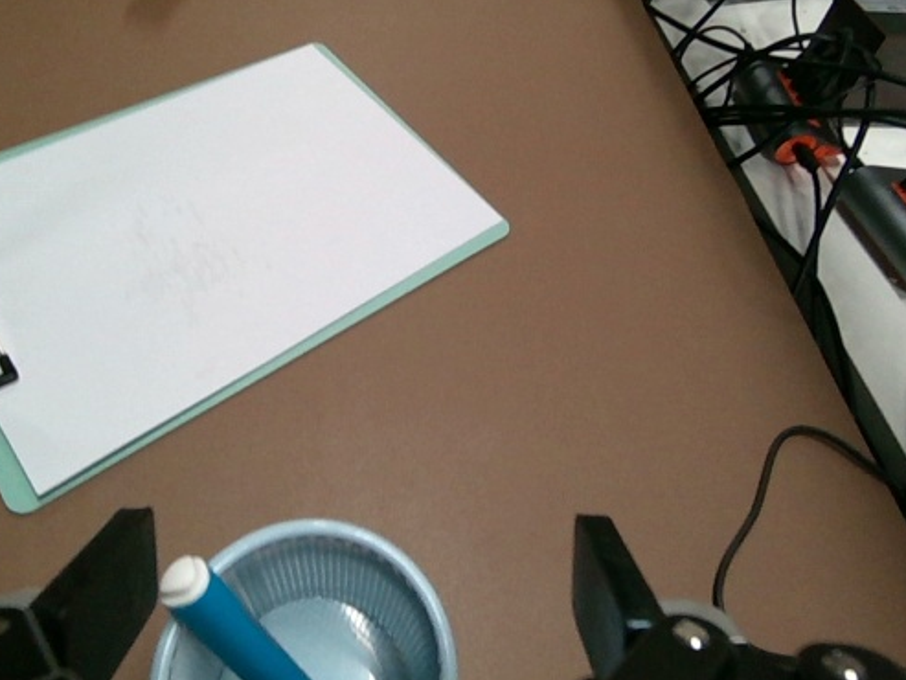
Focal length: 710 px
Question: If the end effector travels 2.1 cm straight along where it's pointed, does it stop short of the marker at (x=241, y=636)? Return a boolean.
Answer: true

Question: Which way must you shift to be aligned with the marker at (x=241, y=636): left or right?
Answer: left

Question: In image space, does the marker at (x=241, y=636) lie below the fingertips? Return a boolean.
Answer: true

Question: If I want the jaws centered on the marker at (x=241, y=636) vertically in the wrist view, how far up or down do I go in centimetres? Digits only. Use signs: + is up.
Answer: -5.5

